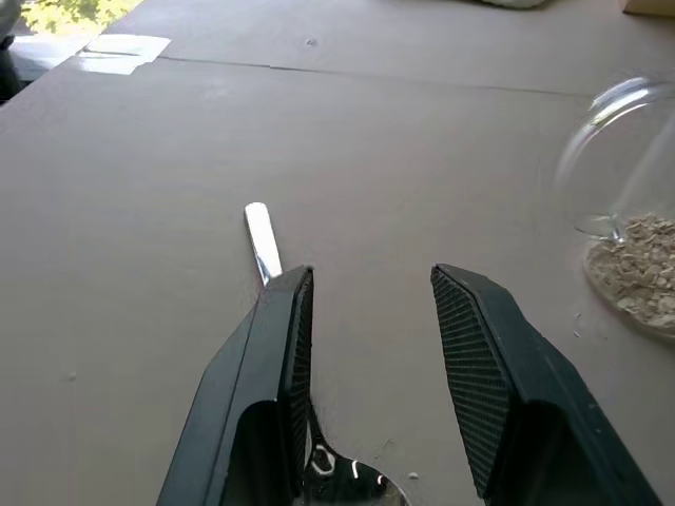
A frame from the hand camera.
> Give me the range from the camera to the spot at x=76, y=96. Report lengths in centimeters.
33.2 centimeters.
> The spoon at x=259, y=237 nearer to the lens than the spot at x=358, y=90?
Yes.
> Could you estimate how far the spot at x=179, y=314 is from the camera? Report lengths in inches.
7.4 inches.
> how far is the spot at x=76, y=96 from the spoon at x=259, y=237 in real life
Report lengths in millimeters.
242 millimeters.
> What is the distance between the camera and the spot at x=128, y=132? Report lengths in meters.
0.295 meters.
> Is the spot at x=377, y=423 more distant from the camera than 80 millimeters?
Yes.
